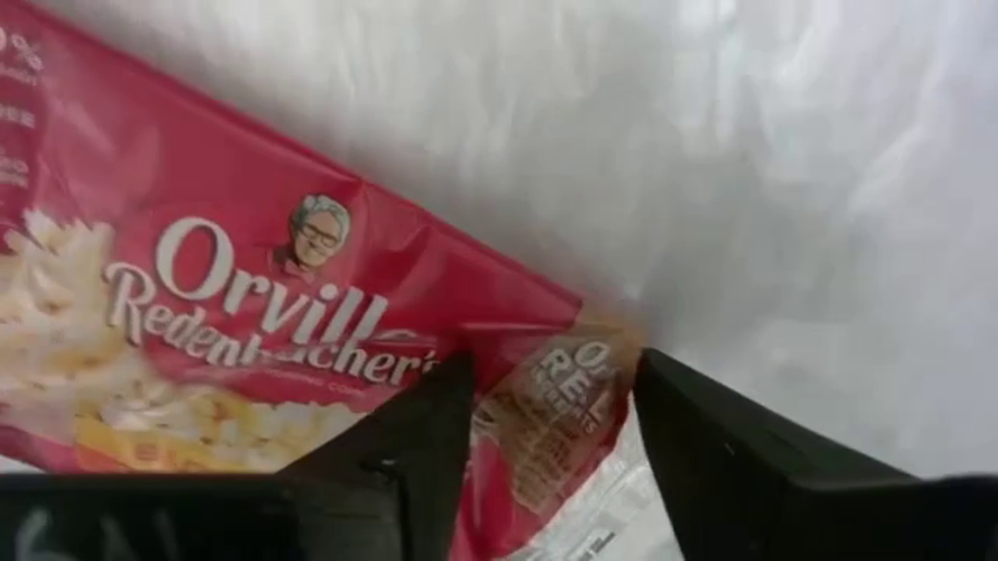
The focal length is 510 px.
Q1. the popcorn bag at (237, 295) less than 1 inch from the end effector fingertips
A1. nope

